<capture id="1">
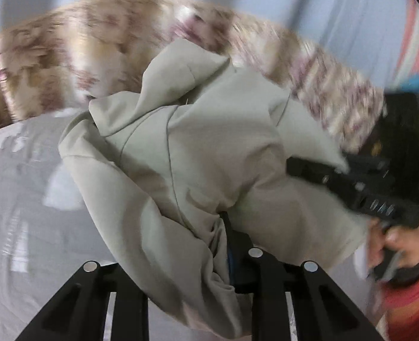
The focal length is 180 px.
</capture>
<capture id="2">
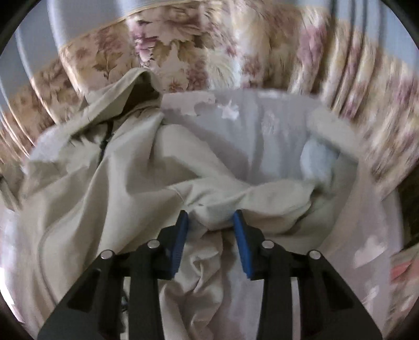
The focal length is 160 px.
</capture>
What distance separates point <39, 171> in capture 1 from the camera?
21 cm, roughly.
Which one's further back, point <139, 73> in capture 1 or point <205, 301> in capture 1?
Point <139, 73> in capture 1, by depth.
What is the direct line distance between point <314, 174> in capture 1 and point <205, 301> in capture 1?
Just about 12 cm.
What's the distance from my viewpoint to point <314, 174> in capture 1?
Depth: 13 cm.
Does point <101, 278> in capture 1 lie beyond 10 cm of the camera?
no
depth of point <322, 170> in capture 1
The camera is 13 cm from point <322, 170> in capture 1.
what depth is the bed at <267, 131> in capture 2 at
It's roughly 25 cm from the lens.
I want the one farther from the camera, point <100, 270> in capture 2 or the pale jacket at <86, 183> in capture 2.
It's the pale jacket at <86, 183> in capture 2.
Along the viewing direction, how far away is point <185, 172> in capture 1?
Approximately 9 cm.
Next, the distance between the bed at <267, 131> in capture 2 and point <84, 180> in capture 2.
Close to 31 cm.
